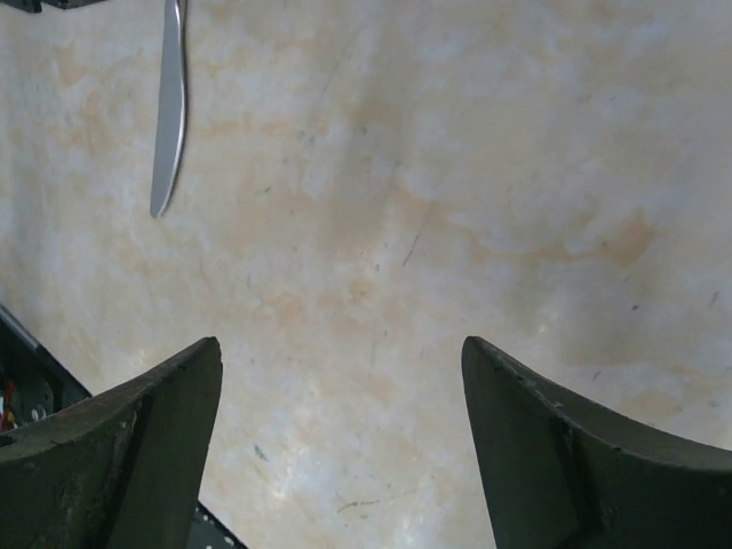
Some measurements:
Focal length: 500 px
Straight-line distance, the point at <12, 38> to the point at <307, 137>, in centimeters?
Roughly 28.6 cm.
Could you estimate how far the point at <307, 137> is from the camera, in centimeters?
Roughly 23.3 cm.
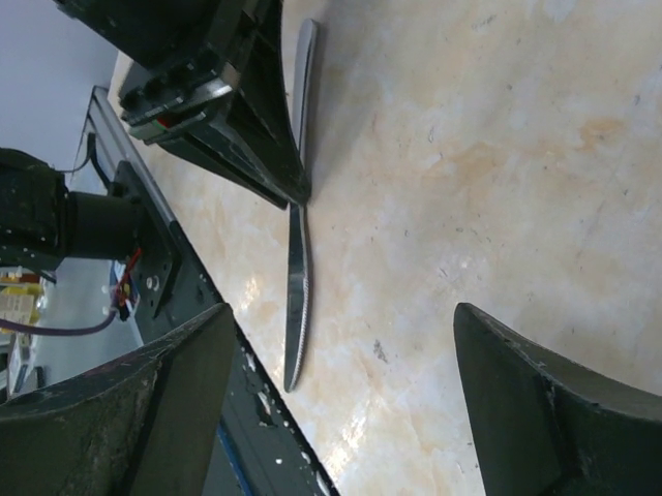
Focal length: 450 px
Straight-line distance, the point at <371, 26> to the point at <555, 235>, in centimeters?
Roughly 15.3 cm.
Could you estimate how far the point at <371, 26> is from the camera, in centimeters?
Roughly 24.0 cm.
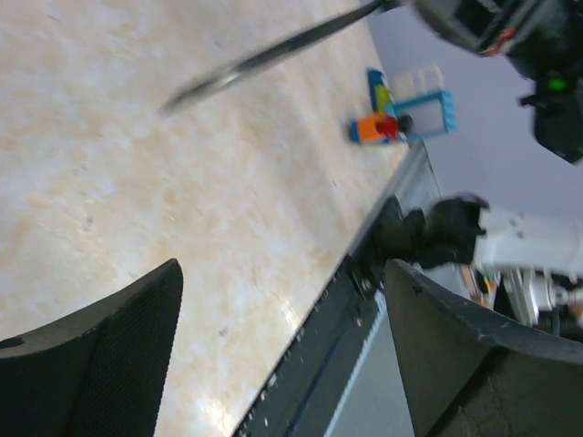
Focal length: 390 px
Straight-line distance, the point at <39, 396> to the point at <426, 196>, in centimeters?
Roughly 80.7 cm.
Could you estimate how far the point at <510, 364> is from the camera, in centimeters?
Roughly 6.6 cm.
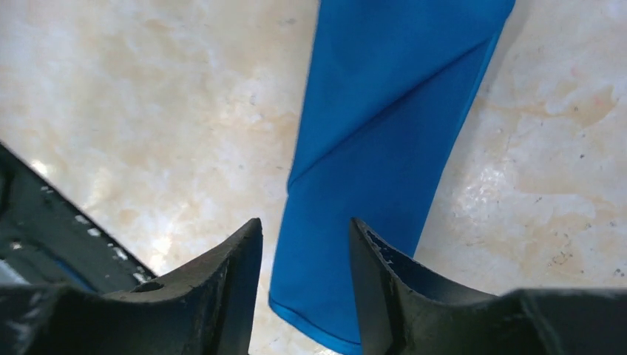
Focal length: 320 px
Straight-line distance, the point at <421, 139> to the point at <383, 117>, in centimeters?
Roughly 2.4 cm.
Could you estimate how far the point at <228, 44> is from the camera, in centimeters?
Roughly 20.5 cm.
